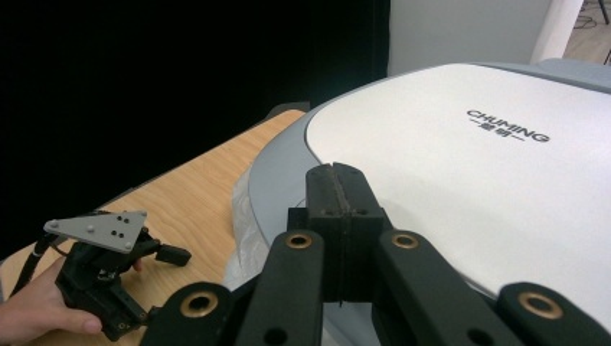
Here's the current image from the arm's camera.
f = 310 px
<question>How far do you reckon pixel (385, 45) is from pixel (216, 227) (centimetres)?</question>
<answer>168 centimetres</answer>
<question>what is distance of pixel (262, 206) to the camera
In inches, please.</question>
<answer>5 inches</answer>
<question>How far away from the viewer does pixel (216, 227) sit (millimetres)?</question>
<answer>470 millimetres</answer>
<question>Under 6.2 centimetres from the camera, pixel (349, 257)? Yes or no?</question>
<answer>No</answer>
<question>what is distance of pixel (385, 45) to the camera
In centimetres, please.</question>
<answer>181 centimetres</answer>
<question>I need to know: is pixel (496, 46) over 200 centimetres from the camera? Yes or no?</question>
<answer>No</answer>
